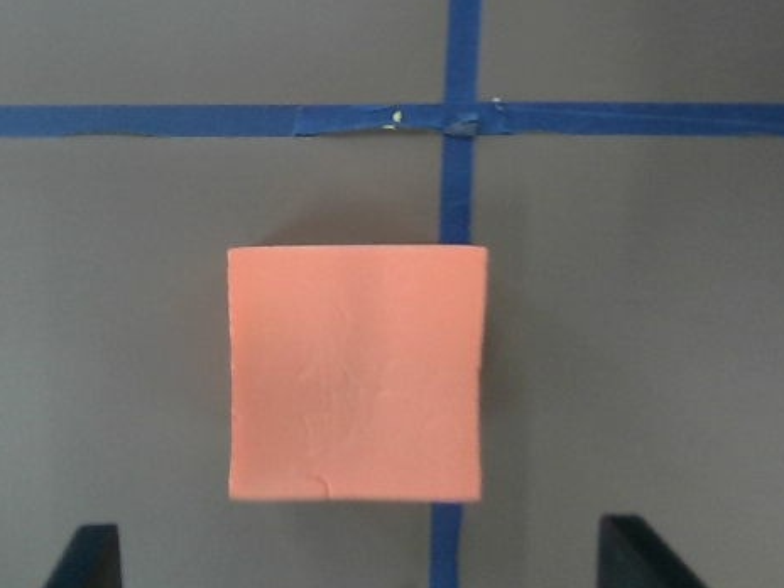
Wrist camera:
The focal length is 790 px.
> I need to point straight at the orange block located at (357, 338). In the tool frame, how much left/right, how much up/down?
Move the gripper 0.2 centimeters to the right and 3.6 centimeters up.
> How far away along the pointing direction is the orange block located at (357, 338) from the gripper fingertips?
2.4 centimeters in the pointing direction.
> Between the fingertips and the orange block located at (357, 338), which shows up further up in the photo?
In the photo, the orange block located at (357, 338) appears further up.
